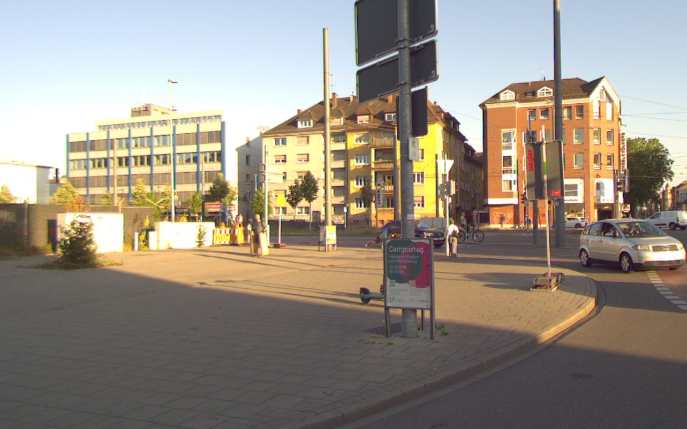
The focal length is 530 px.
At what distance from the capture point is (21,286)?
13763 millimetres

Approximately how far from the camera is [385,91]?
25.0 feet

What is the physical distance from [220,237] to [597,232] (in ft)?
87.1

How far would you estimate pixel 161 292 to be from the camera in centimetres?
1226

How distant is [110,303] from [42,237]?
17.7 m

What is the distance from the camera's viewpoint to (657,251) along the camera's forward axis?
13801mm

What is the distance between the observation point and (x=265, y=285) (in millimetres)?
13074

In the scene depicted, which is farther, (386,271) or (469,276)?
(469,276)

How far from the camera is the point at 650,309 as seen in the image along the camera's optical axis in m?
8.46

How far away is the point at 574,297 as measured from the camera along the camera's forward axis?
941cm

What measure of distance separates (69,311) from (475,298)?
23.7ft

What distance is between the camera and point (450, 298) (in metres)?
9.79

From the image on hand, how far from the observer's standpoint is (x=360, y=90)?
8086 millimetres

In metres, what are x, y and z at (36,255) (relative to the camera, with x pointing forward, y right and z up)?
(22.78, -12.22, -1.58)

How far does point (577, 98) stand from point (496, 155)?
12.9 meters

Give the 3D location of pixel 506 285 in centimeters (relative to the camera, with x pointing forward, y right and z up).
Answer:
(1139, 359, -150)

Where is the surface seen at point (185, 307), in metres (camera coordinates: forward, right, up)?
(9.91, -2.80, -1.60)

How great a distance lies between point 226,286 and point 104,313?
12.0ft

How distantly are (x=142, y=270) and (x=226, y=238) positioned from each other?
15.8 meters

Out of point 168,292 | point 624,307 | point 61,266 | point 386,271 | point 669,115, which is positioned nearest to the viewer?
point 386,271

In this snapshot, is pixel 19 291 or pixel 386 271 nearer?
pixel 386 271

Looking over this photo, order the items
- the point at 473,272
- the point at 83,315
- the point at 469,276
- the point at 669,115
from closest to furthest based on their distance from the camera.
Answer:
the point at 83,315 < the point at 469,276 < the point at 473,272 < the point at 669,115

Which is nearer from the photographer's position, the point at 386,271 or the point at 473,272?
the point at 386,271
